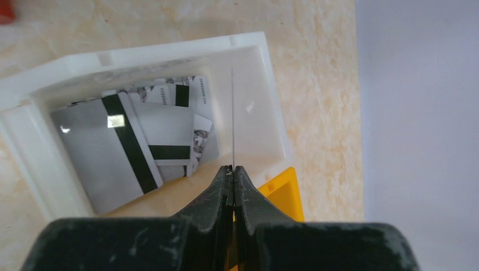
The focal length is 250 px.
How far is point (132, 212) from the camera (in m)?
0.195
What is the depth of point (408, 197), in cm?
46.6
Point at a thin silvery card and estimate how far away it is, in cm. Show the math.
Position in the image: (97, 125)
Opposite edges: (87, 102), (128, 201)
Apparent size = √((128 - 87)² + (201 - 102)²) = 107 px
Actual size ≈ 8.6 cm
Depth = focal length · actual size / apparent size = 250 · 8.6 / 107 = 20.1 cm
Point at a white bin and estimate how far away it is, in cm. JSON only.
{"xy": [70, 79], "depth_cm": 12.3}
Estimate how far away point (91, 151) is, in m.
0.187
